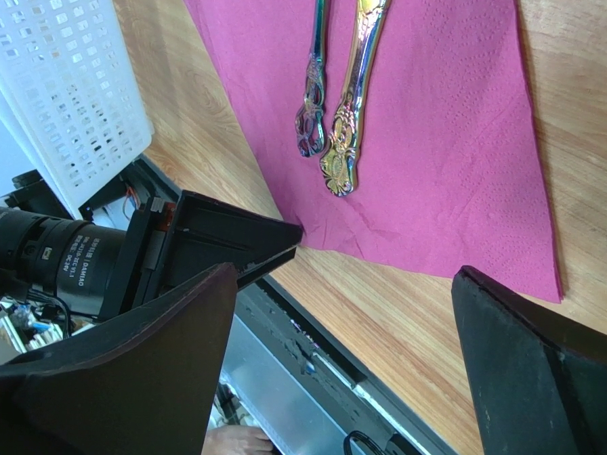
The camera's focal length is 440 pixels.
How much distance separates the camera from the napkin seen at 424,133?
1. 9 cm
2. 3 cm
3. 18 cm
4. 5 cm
3
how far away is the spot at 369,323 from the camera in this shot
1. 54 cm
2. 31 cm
2
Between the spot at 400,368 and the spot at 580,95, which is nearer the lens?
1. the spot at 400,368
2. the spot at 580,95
2
